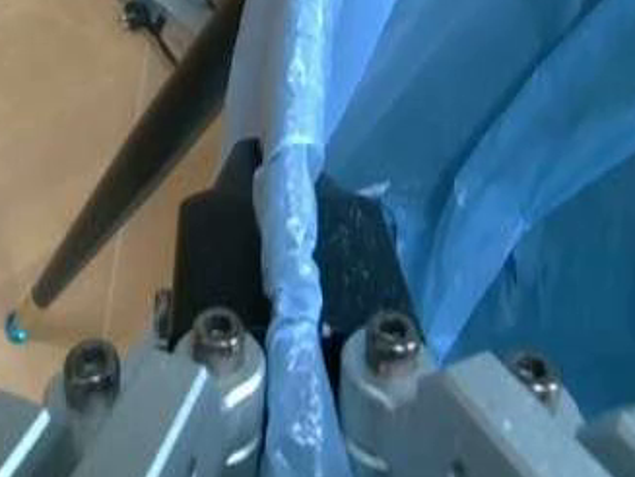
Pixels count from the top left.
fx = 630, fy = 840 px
**Question:** Say the depth of the light-blue plastic bag near column 533, row 39.
**Answer:** 22.5 cm.

**Question:** Please determine whether point column 131, row 258 is closer to the camera than point column 501, row 206. Answer yes or no.
**Answer:** No.

**Question:** Where along the depth axis is point column 503, row 299, counting from the camera?
**Answer:** 28.4 cm.

**Question:** How far back from the lens is point column 383, row 353?
**Answer:** 9.5 cm.

**Question:** Relative to the camera, is point column 385, row 247 nearer than point column 426, row 278? Answer yes or no.
**Answer:** Yes.

**Question:** the depth at point column 457, row 247?
**Answer:** 27.2 cm.

**Question:** Estimate the real-world distance between point column 501, row 206 and the light-blue plastic bag near column 533, row 39.
**Answer:** 5.8 cm.

